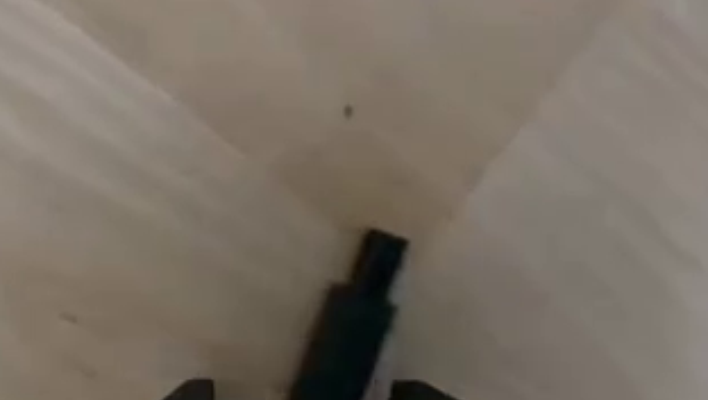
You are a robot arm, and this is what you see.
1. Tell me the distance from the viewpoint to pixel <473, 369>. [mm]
111 mm
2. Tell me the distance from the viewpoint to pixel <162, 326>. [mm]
105 mm
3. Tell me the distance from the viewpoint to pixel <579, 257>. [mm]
112 mm
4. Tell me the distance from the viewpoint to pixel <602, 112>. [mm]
111 mm
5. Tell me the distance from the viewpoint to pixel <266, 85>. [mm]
105 mm
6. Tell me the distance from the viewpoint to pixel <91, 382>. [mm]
104 mm
